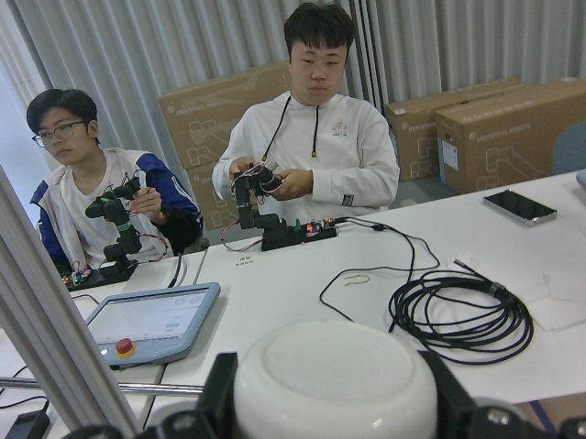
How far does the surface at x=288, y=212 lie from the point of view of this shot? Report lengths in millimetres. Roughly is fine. 1328
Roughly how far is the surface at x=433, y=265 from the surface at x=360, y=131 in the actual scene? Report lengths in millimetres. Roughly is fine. 621
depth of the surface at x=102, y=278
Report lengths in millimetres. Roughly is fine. 1129
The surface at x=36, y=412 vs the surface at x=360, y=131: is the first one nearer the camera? yes
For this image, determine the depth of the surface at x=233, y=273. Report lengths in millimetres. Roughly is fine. 1029
